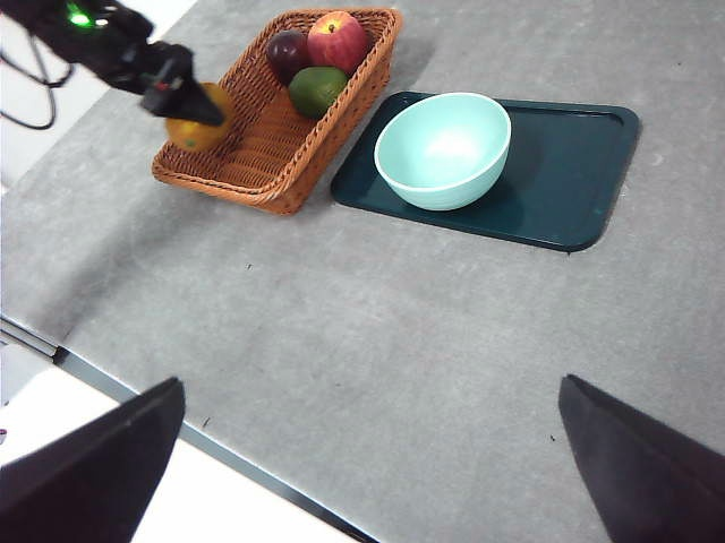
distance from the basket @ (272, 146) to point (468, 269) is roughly 29.8 cm
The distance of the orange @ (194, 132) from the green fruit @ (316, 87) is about 13.9 cm.
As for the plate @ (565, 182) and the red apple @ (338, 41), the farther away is the red apple.
